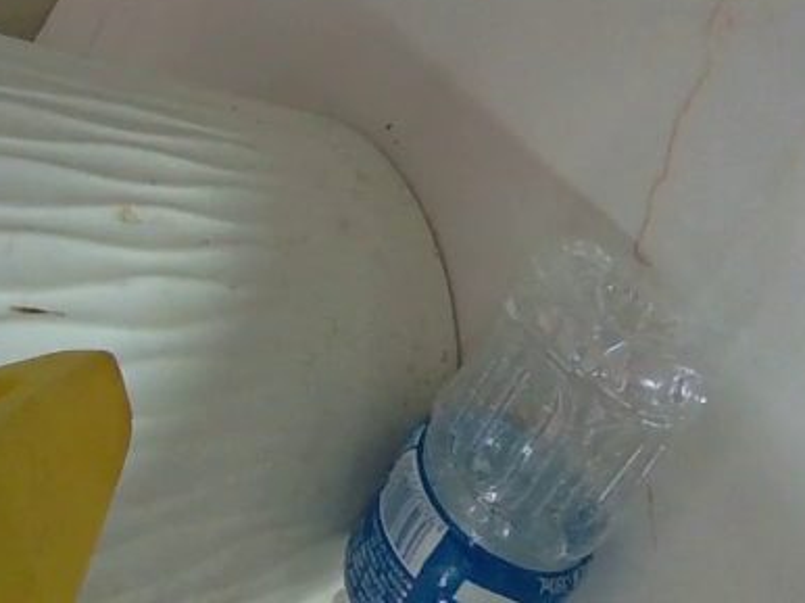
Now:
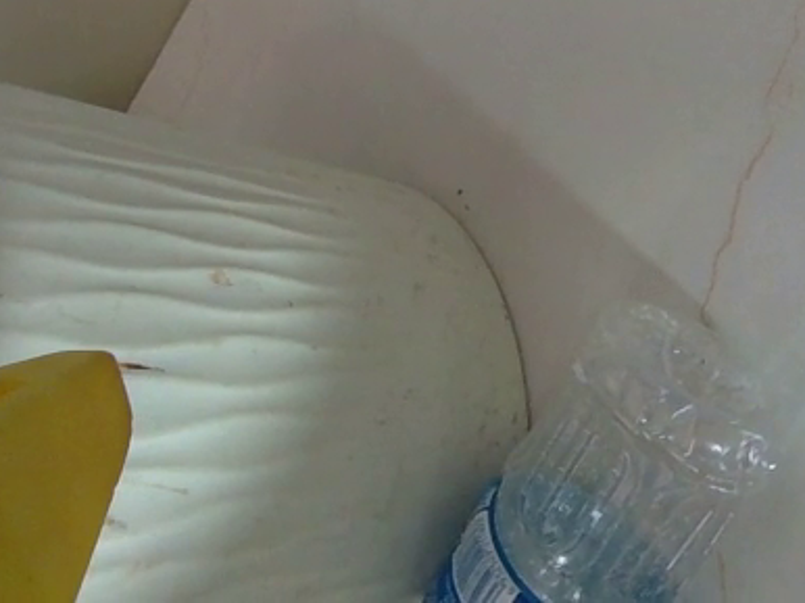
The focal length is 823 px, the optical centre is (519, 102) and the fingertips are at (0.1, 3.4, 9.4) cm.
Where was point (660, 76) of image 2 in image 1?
[597, 8]
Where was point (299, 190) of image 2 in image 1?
[217, 124]
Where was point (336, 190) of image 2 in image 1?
[257, 124]
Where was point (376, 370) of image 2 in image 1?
[298, 309]
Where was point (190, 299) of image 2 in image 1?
[93, 238]
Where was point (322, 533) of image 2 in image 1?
[242, 476]
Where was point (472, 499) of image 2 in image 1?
[400, 438]
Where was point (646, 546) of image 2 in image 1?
[576, 481]
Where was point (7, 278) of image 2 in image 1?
out of view
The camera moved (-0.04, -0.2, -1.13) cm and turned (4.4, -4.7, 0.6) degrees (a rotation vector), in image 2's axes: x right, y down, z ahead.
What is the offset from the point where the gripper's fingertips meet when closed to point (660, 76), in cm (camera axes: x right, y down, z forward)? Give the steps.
Same point in image 1: (597, 8)
Lens distortion: small
Corrected for the turn = (597, 8) rotated by (-4.4, 4.7, -0.6) degrees = (665, 70)
Shift in y = 70 - 76 = -6 px, too small to triangulate
Depth ≈ 29.4 cm
Right of the camera = (x - centre x) · depth / focal length = (660 - 519) · 29.4 / 823 = 5.0 cm
Down from the camera = (y - centre y) · depth / focal length = (76 - 102) · 29.4 / 823 = -0.9 cm
Offset = (right, down, depth) - fingertips = (5.0, -0.9, 29.4) - (0.1, 3.4, 9.4) = (4.9, -4.3, 20.0) cm
If I closed now, would that point be between the fingertips? no
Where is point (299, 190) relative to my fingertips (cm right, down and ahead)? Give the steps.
Same point in image 1: (217, 124)
Lens distortion: small
Corrected for the turn = (217, 124) rotated by (-4.4, 4.7, -0.6) degrees = (291, 189)
Shift in x = 291 - 299 = -8 px, too small to triangulate
Depth ≈ 28.9 cm
Right of the camera = (x - centre x) · depth / focal length = (299 - 519) · 28.9 / 823 = -7.7 cm
Down from the camera = (y - centre y) · depth / focal length = (190 - 102) · 28.9 / 823 = 3.1 cm
Offset = (right, down, depth) - fingertips = (-7.7, 3.1, 28.9) - (0.1, 3.4, 9.4) = (-7.8, -0.3, 19.5) cm
If I closed now, would that point be between the fingertips? no
